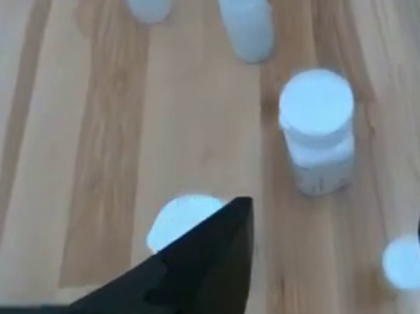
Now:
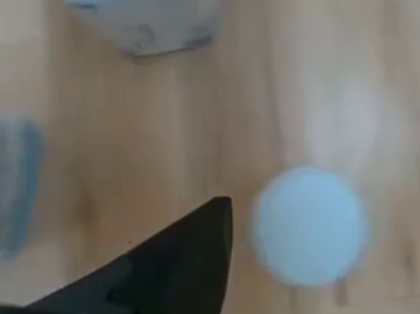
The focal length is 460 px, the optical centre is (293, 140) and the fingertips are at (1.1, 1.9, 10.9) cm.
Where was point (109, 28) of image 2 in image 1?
[307, 180]
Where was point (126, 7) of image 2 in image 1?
[319, 170]
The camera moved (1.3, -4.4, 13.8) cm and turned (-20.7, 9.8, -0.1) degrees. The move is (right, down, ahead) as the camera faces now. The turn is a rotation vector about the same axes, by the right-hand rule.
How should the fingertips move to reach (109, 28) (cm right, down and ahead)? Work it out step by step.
Same point in image 1: (307, 180)
Lens distortion: small
With the camera's turn undone = (307, 180) rotated by (20.7, -9.8, 0.1) degrees = (226, 10)
Parallax in x = 226 − 109 = 117 px
Pixels from centre = 226 − 293 = -67 px
Depth = (focal length × move right − pixels from centre × move ahead) ÷ parallax = (460 × 1.3 − (-67) × 13.8) ÷ 117 = (598 − (-924.6)) ÷ 117 = 1522.6 ÷ 117 = 13.0 cm
Right of the camera = (x − centre x) × depth ÷ focal length = (109 − 293) × 13.0 ÷ 460 = -5.2 cm
Down from the camera = (y − centre y) × depth ÷ focal length = (28 − 140) × 13.0 ÷ 460 = -3.2 cm
Offset = (right, down, depth) − fingertips = (-5.2, -3.2, 13.0) − (1.1, 1.9, 10.9) = (-6.3, -5.1, 2.1) cm
Between the fingers? no
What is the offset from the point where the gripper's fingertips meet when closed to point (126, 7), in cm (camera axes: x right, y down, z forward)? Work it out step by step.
Same point in image 1: (319, 170)
Lens distortion: small
With the camera's turn undone = (319, 170) rotated by (20.7, -9.8, 0.1) degrees = (239, -1)
Parallax in x = 239 − 126 = 113 px
Pixels from centre = 239 − 293 = -54 px
Depth = (focal length × move right − pixels from centre × move ahead) ÷ parallax = (460 × 1.3 − (-54) × 13.8) ÷ 113 = (598 − (-745.2)) ÷ 113 = 1343.2 ÷ 113 = 11.9 cm
Right of the camera = (x − centre x) × depth ÷ focal length = (126 − 293) × 11.9 ÷ 460 = -4.3 cm
Down from the camera = (y − centre y) × depth ÷ focal length = (7 − 140) × 11.9 ÷ 460 = -3.4 cm
Offset = (right, down, depth) − fingertips = (-4.3, -3.4, 11.9) − (1.1, 1.9, 10.9) = (-5.4, -5.3, 1.0) cm
Between the fingers? no
